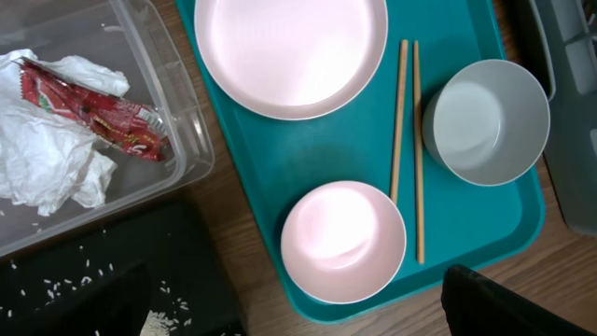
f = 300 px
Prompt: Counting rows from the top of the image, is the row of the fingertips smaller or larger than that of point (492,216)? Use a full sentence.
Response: The row number is larger for the fingertips.

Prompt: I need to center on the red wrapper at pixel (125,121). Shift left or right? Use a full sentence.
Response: For alignment with the red wrapper at pixel (125,121), the direction of travel is left.

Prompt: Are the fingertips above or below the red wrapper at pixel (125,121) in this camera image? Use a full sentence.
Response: In the camera image, the fingertips are below the red wrapper at pixel (125,121).

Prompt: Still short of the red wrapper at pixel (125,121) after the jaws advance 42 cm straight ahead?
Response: No

